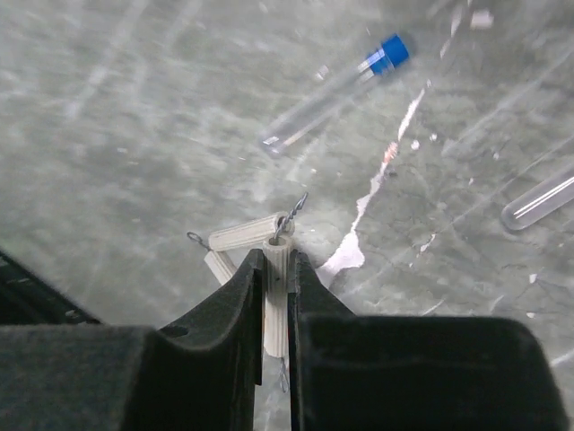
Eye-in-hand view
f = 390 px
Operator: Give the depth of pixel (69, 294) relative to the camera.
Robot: That's 27.9 centimeters.
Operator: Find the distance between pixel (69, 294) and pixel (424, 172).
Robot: ~25.2 centimeters
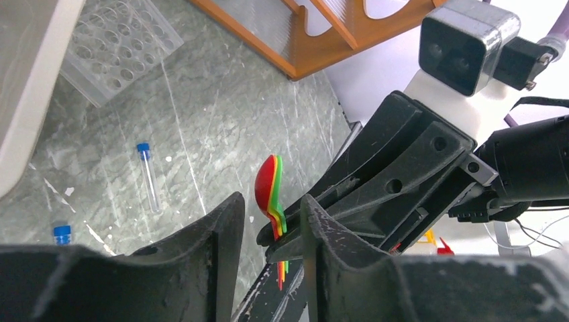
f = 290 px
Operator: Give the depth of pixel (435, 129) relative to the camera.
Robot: That's 15.6 centimeters.
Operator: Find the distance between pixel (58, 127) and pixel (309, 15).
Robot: ~52.3 centimeters
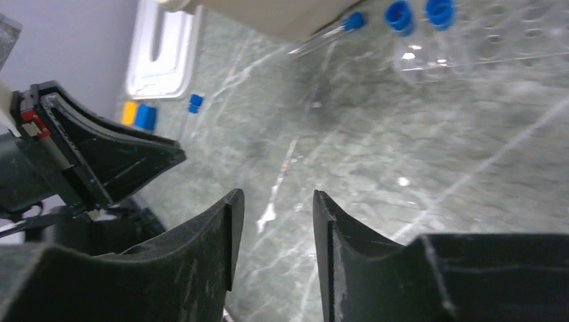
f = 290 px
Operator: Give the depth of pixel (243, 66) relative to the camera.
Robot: That's 36.5 centimeters.
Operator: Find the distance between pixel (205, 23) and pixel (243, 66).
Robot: ~12.6 centimeters
